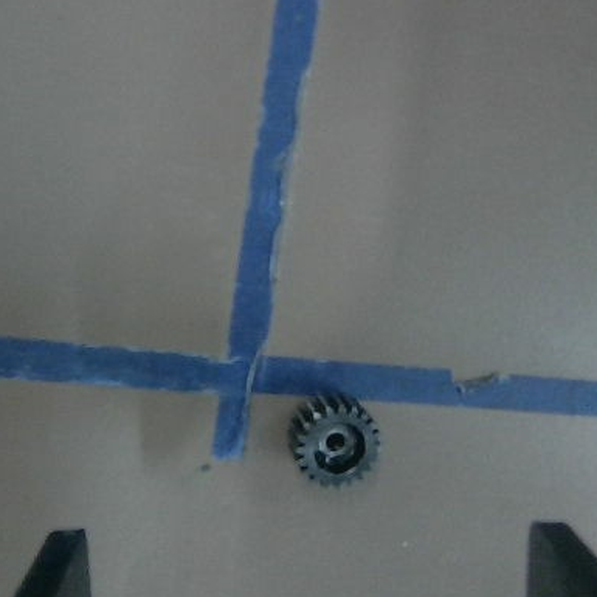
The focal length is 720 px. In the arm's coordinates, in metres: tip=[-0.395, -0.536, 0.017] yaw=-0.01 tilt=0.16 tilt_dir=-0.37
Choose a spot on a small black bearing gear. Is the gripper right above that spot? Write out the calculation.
Small black bearing gear: pixel (334, 442)
Going straight down, the gripper lands at: (280, 486)
Offset right in the picture ≈ 0.013 m
Offset up in the picture ≈ 0.013 m
Picture right, in the arm's axes = (cos(yaw), sin(yaw)) = (cos(-0.01), sin(-0.01)) = (1.000, -0.010)
Picture up, in the arm's axes = (-sin(yaw), cos(yaw)) = (0.010, 1.000)
Move = offset right × picture right + offset up × picture up = 0.013 × (1.000, -0.010) + 0.013 × (0.010, 1.000) = (0.013, 0.013) m
New position = tip + move = (-0.395, -0.536) + (0.013, 0.013) = (-0.382, -0.523) m
Length of the move = √(0.013² + 0.013²) = 0.018 m
Lined up (within 0.02 m)? 0.018 < 0.02, so yes
